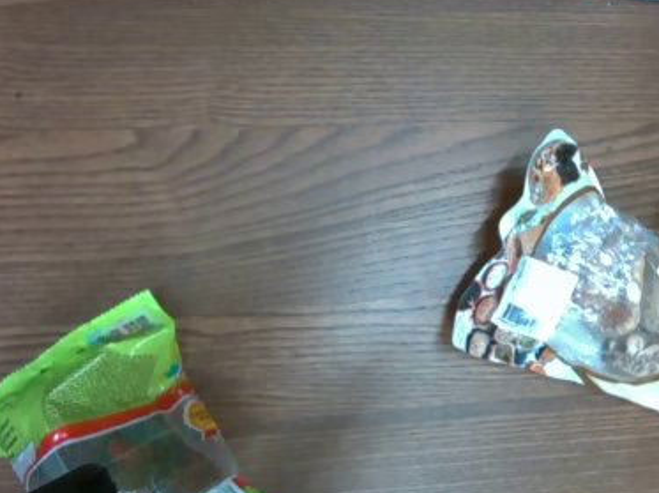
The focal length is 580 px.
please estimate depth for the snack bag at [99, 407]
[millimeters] 308 millimeters
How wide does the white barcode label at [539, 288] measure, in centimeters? 3.8 centimeters
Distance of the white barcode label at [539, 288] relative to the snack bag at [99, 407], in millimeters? 263 millimeters
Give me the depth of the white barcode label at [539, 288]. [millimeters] 363 millimeters
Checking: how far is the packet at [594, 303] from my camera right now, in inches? 14.4 inches
